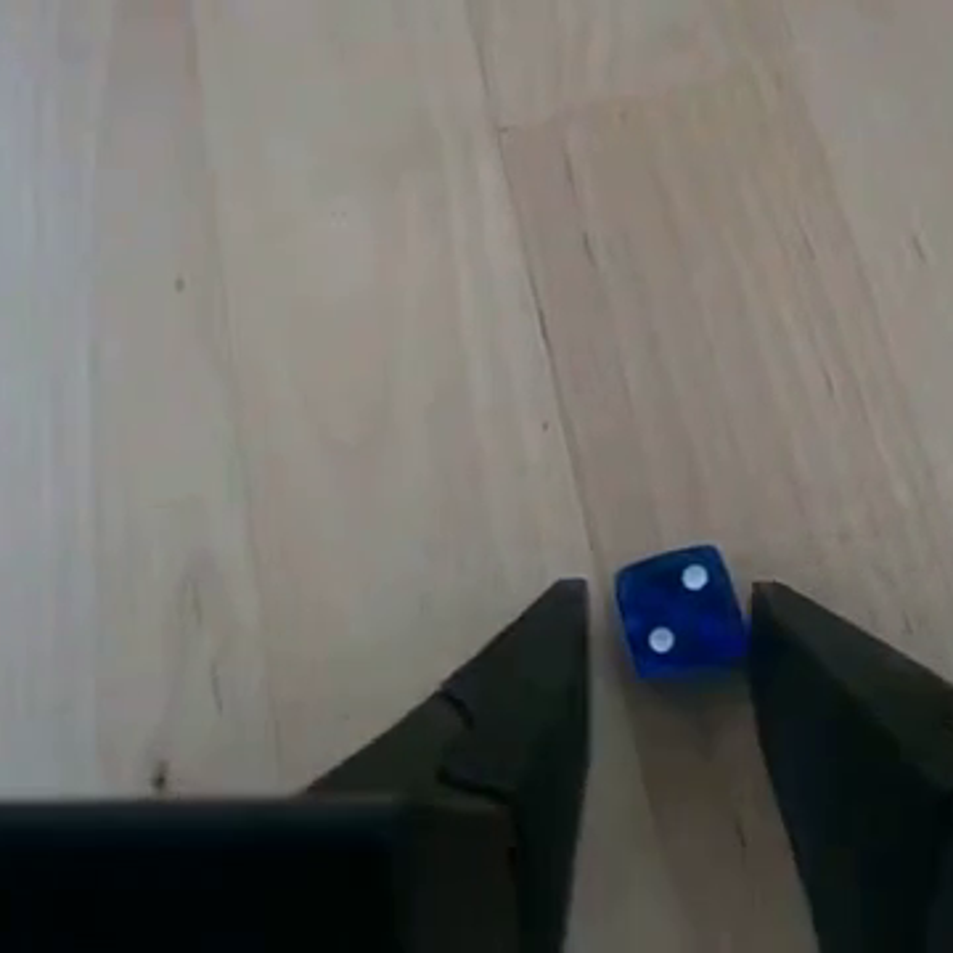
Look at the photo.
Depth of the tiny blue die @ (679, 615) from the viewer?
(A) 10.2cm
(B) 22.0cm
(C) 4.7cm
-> A
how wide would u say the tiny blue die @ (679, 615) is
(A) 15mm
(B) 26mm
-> A
